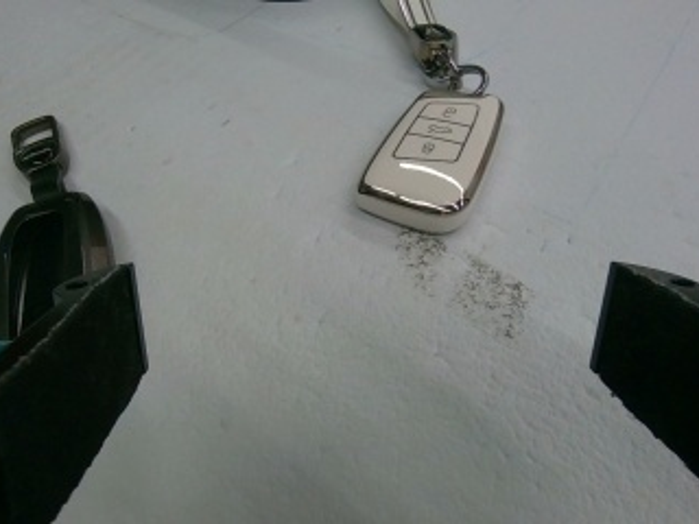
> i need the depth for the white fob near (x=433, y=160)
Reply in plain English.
Around 171 mm.
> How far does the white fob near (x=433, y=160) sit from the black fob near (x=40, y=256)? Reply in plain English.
About 143 mm apart.
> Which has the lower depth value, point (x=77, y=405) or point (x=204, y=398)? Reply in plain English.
That would be point (x=77, y=405).
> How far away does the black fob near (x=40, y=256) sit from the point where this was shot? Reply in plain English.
The depth is 159 mm.
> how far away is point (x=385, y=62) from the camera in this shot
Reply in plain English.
234 mm.
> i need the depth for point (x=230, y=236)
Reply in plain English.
About 176 mm.
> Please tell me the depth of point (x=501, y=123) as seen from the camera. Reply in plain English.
About 186 mm.
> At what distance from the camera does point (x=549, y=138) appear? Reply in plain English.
It's 199 mm away.
